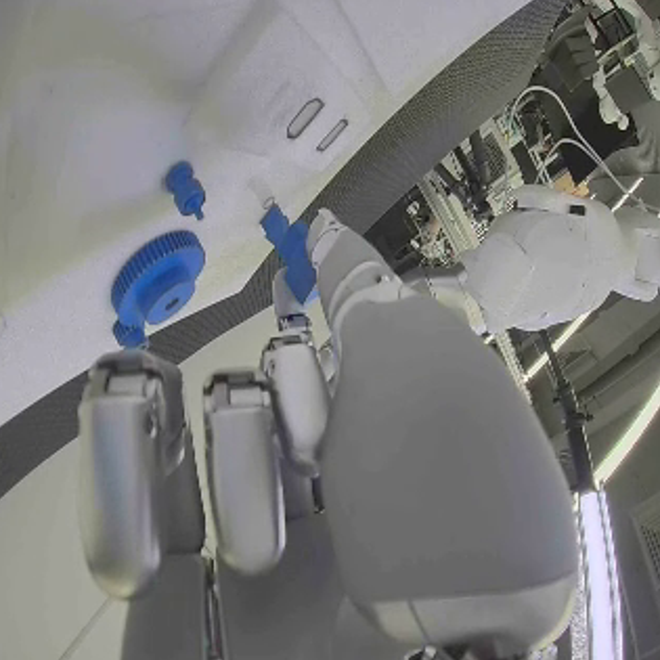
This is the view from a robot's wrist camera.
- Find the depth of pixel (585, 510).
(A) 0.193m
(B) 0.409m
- (B)
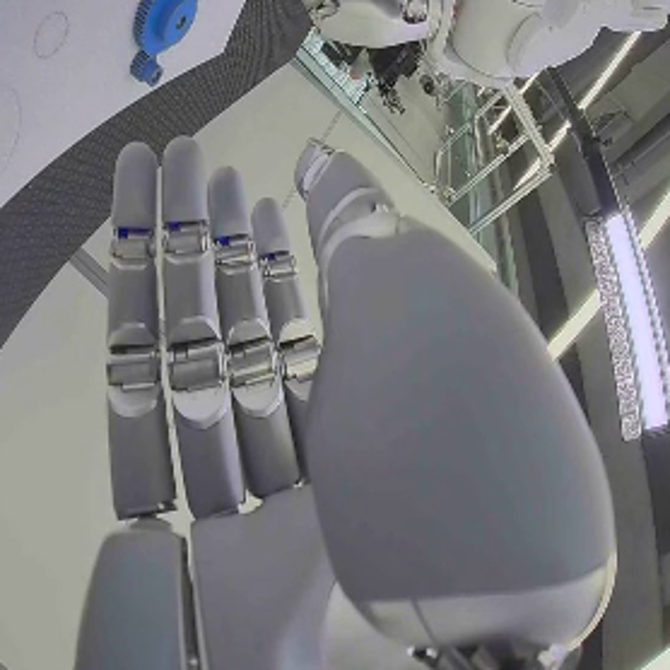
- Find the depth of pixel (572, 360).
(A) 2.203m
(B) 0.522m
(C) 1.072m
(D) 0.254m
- (A)
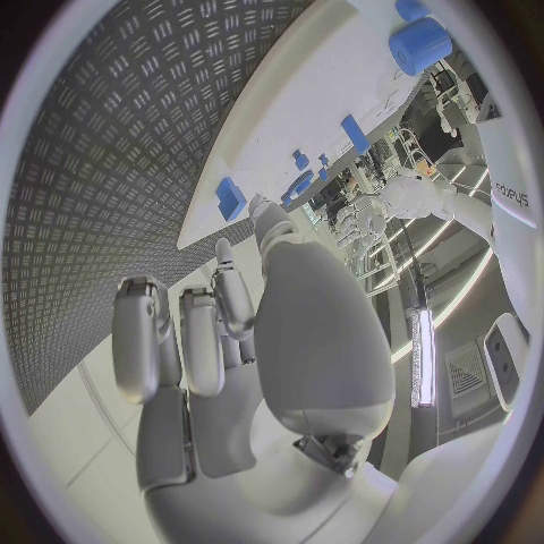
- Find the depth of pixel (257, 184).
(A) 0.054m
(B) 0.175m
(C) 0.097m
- (B)
